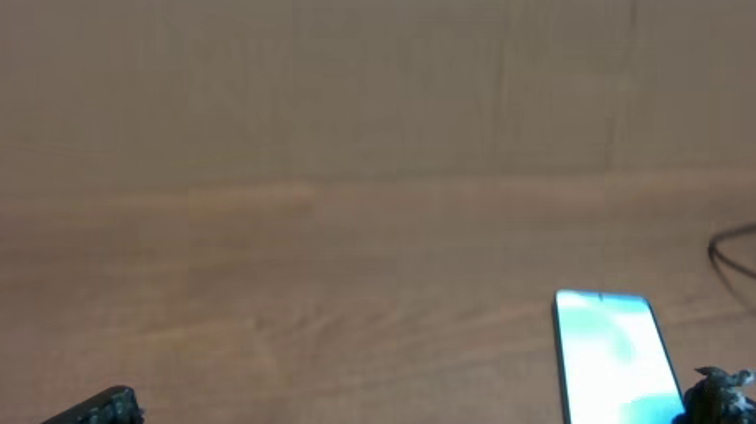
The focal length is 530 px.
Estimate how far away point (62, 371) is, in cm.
37.9
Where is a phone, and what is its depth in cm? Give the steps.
Position in the image: (621, 397)
Opposite edges: (563, 388), (673, 376)
Span in the image = sqrt((673 - 563)^2 + (388 - 376)^2) = 111 px
Actual span ≈ 7.7 cm
Distance from the camera = focal length * actual span / span in the image = 530 * 7.7 / 111 = 36.8 cm
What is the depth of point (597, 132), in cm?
64.3
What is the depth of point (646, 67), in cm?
60.9
